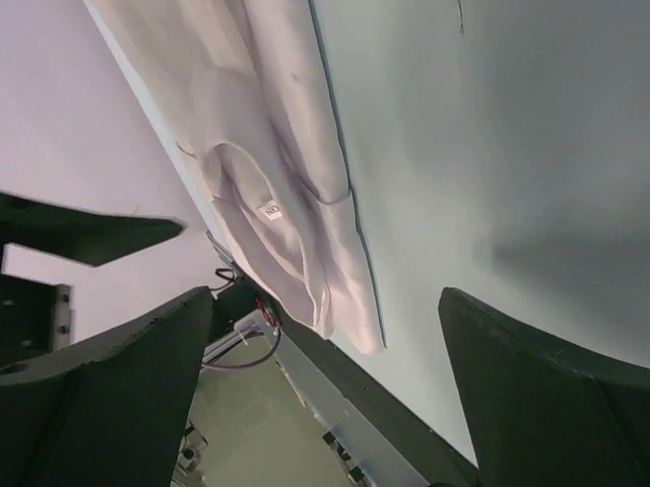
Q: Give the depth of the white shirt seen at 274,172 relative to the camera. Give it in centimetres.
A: I'd say 22.1 cm.
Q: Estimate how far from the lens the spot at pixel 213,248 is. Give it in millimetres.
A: I'd say 990 mm.
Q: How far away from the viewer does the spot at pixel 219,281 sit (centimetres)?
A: That's 102.0 cm.
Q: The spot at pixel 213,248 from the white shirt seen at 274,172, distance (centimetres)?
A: Looks like 81.2 cm.
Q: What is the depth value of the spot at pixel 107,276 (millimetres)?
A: Approximately 879 mm.
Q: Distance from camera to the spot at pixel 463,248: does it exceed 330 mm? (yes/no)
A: no
